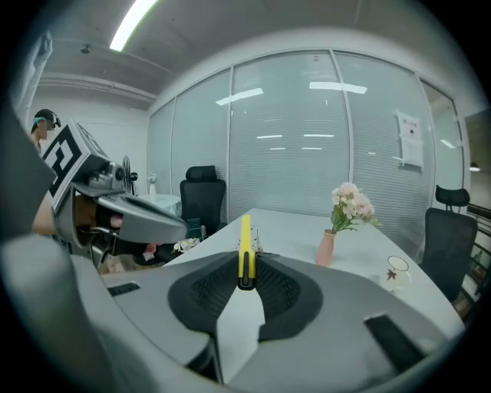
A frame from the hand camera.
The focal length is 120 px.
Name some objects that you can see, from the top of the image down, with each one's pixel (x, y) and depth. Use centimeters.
white vase: [153, 194], 122.4 cm
black office chair: [202, 194], 119.8 cm
white round table: [171, 203], 119.1 cm
pink vase: [324, 255], 34.3 cm

